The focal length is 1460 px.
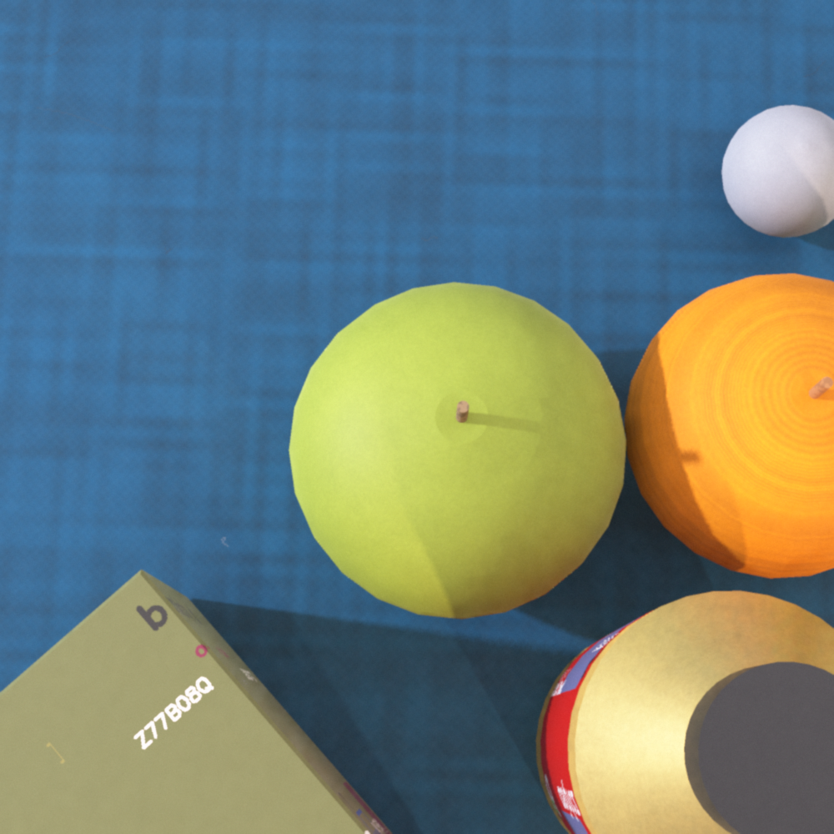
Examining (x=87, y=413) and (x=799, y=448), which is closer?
(x=799, y=448)

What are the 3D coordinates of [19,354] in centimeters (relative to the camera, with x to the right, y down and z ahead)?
(-10.6, -1.7, 38.9)

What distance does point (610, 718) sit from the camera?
269mm

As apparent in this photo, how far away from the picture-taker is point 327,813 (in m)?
0.301

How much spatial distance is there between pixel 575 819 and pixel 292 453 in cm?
10.3

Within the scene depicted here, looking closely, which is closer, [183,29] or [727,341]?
[727,341]

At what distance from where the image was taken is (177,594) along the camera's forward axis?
35.0 cm

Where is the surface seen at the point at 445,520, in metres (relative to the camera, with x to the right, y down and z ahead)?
(0.006, 0.022, 0.311)

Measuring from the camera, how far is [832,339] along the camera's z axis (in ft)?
1.057

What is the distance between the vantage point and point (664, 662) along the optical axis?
267mm

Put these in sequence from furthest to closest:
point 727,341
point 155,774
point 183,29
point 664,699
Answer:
point 183,29, point 727,341, point 155,774, point 664,699

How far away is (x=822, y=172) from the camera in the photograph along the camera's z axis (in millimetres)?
366

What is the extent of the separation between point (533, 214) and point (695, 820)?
19.2 cm

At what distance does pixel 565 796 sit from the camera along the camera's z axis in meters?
0.305

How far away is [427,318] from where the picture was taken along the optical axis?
322 mm

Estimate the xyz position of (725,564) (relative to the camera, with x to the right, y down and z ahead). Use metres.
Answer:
(0.073, 0.035, 0.344)

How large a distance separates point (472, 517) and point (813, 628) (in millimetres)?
75

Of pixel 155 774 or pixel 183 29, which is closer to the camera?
pixel 155 774

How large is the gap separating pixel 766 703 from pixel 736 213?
0.591ft

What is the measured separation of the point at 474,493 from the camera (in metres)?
0.309

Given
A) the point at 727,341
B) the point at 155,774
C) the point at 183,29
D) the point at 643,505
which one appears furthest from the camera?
the point at 183,29

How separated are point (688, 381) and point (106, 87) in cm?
18.6

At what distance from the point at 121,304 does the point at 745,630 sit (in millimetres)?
199
